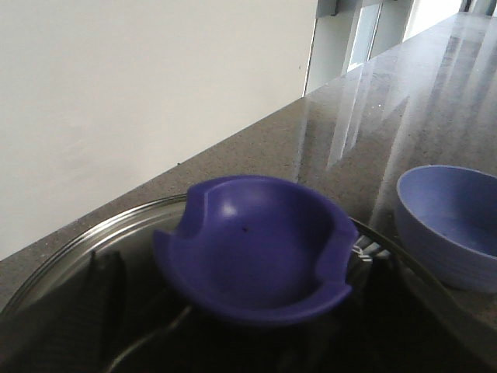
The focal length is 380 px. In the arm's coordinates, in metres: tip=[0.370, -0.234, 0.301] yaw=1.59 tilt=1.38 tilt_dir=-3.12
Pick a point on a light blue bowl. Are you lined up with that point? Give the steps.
Light blue bowl: at (446, 214)
Going straight down, the gripper lands at: (247, 279)
Error right in the image ~ 0.231 m
Error up in the image ~ 0.263 m
Image right, in the arm's axes = (cos(yaw), sin(yaw)) = (cos(1.59), sin(1.59)) = (-0.019, 1.000)
Image up, in the arm's axes = (-sin(yaw), cos(yaw)) = (-1.000, -0.019)
Move = error right * image right + error up * image up = 0.231 * (-0.019, 1.000) + 0.263 * (-1.000, -0.019) = (-0.267, 0.226) m
Target = tip + move = (0.370, -0.234) + (-0.267, 0.226) = (0.103, -0.008) m
Distance to move = sqrt((-0.267)**2 + 0.226**2) = 0.350 m
Lined up (within 0.02 m)? 0.350 >= 0.02, so no
